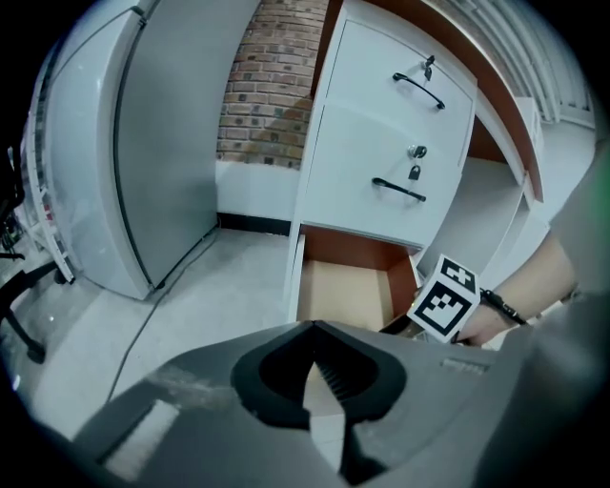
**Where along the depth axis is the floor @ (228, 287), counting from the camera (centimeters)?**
42.0 cm.

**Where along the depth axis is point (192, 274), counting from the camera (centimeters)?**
40.7 cm.

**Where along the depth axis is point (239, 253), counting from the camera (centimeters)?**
57.1 cm.

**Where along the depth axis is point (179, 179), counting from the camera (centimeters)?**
33.9 cm.

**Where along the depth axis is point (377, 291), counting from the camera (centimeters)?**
36.8 cm.

